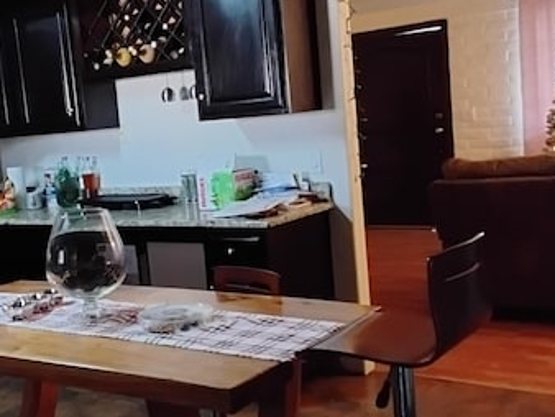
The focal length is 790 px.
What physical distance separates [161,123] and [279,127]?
0.80m

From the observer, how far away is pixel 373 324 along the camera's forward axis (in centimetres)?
229

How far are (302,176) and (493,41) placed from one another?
4302 millimetres

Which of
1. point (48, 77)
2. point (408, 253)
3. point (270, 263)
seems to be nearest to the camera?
point (270, 263)

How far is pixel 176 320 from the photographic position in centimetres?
217

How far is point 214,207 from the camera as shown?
4164 mm

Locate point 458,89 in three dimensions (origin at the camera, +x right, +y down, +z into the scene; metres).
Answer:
(1.78, -1.18, 8.03)

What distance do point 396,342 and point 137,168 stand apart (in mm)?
2981

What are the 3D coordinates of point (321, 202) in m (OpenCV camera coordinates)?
(0.22, -0.03, 4.13)

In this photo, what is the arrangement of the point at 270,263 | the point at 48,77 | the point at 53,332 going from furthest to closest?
the point at 48,77, the point at 270,263, the point at 53,332

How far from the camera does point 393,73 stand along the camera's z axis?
8348mm

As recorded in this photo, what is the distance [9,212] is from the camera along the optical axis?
4.88 metres

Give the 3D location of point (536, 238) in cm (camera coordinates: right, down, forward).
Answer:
(150, 17, 480)

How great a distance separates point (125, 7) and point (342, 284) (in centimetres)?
197

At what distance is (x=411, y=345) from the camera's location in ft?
6.96

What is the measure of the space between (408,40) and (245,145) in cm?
434

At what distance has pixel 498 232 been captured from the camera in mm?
4873

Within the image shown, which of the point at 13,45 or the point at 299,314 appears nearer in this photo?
the point at 299,314

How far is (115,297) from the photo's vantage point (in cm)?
258

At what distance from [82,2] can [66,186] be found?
44.9 inches

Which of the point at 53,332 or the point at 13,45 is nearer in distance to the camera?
the point at 53,332

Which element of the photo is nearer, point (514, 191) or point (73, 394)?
point (73, 394)

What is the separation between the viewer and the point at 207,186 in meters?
4.25
